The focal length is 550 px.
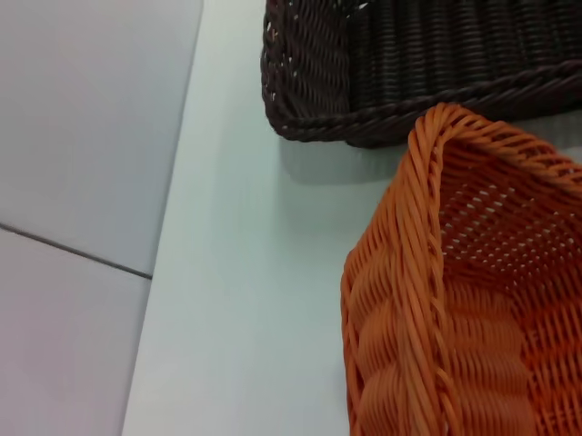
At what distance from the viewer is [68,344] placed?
42.7 cm

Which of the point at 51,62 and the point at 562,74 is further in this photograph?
the point at 51,62

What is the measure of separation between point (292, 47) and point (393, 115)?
0.343ft

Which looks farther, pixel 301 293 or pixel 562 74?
pixel 301 293

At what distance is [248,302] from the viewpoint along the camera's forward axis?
1.466ft

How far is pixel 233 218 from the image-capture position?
1.585 feet

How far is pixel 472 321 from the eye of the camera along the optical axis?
0.322 meters

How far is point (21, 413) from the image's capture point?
1.271 feet

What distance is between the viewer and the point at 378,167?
0.429 m

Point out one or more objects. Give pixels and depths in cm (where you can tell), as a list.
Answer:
- brown basket (408, 74): 42.0 cm
- orange basket (436, 300)

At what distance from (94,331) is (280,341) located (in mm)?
153

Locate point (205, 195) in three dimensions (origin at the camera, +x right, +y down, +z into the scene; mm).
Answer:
(-72, -23, 508)

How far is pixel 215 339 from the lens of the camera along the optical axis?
1.479ft

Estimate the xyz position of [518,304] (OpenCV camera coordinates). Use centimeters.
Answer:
(13.8, 5.0, 33.1)

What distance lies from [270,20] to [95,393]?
1.044 ft

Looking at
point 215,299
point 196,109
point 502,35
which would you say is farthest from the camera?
point 196,109

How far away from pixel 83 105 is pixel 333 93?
20.3cm

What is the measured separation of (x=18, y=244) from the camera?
394 millimetres
